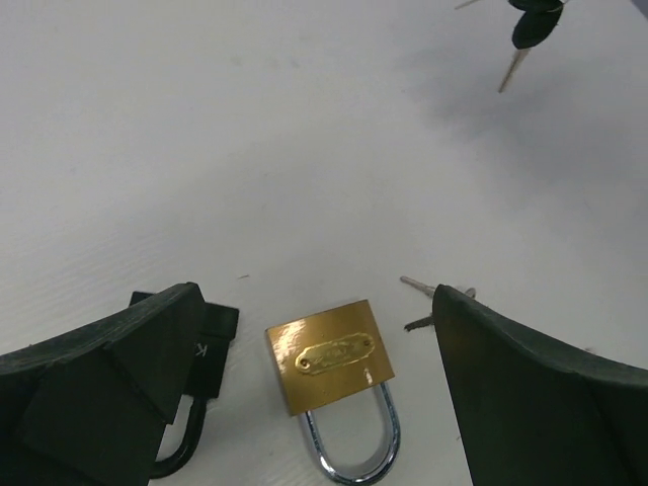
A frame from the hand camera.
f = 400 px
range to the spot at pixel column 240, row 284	10 in
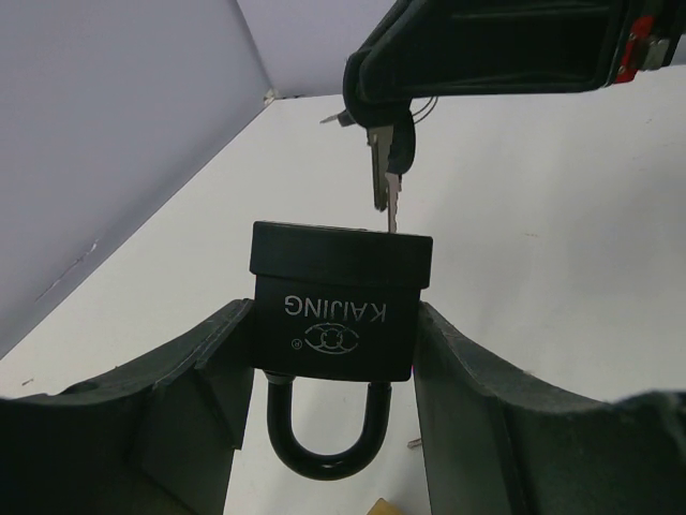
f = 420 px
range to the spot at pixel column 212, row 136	28 in
